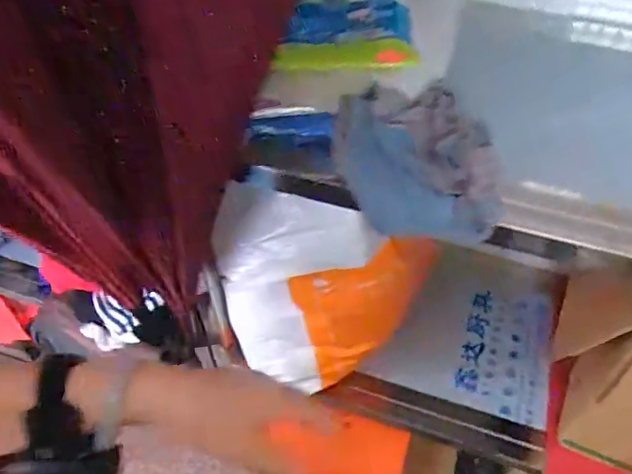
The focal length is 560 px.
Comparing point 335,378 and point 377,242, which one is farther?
point 335,378

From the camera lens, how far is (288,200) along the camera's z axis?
1.931ft

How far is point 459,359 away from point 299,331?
318 mm

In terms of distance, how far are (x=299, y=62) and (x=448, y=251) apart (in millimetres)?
289

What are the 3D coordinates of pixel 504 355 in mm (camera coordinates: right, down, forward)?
(306, 192, 908)

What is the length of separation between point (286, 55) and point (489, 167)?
20.5 cm

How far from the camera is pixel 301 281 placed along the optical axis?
690mm

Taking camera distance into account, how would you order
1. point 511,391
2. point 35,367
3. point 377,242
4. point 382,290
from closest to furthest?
point 35,367 < point 377,242 < point 382,290 < point 511,391

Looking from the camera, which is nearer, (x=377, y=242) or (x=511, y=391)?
(x=377, y=242)

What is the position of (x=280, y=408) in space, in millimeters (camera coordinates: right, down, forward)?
(-26, 129, 420)

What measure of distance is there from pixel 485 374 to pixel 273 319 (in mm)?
385

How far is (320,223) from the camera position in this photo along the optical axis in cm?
61.5

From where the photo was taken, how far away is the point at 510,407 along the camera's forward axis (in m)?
0.87

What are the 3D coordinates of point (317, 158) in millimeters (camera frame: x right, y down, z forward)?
(2, -72, 519)

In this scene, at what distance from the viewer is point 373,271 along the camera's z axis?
0.67m

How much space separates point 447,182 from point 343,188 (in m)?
0.10

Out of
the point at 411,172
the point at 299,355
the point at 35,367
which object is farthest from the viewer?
the point at 299,355

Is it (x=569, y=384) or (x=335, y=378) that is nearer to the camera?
(x=569, y=384)

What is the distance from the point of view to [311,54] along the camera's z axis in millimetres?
508

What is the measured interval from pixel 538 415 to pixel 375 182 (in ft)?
1.84

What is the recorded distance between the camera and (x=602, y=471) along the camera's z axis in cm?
78.1

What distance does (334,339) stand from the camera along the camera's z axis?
760 millimetres

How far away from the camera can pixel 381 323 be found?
2.447ft
